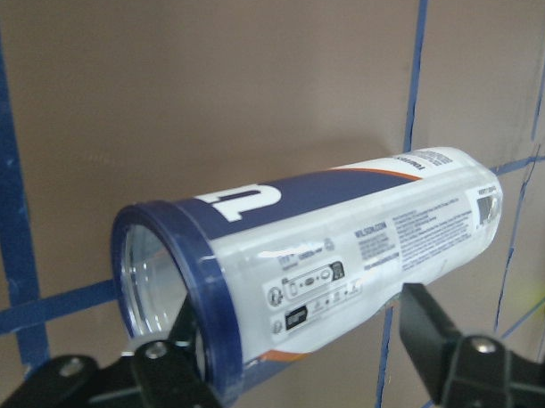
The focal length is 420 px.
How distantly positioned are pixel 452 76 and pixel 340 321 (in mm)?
235

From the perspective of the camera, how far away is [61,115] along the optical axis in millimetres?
146

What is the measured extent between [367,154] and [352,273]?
12.7cm

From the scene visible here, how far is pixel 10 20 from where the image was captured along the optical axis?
130mm

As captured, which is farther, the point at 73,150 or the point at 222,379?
the point at 73,150

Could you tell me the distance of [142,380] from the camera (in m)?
0.094

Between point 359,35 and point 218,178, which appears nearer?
point 218,178

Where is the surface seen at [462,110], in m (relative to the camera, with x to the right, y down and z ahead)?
(0.152, -0.075, 0.331)

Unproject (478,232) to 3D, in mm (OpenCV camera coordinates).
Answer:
(110, 15, 221)

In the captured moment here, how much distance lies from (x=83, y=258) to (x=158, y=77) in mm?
77

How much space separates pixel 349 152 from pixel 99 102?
14.8 centimetres

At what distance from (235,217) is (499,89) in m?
0.328

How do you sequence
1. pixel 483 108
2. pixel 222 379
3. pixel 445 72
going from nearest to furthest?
pixel 222 379 → pixel 445 72 → pixel 483 108

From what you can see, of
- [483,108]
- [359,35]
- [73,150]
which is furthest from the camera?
[483,108]

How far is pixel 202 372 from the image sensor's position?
12.5cm

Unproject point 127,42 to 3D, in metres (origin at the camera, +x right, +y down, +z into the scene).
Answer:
(-0.054, -0.060, 0.155)

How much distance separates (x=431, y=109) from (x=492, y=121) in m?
0.110

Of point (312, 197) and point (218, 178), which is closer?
point (312, 197)

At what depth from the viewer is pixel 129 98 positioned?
16.0 cm

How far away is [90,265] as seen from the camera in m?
0.166

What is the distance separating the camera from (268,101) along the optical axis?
0.203 meters

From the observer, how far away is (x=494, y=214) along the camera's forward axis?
0.769ft

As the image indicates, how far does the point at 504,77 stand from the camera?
36.6cm
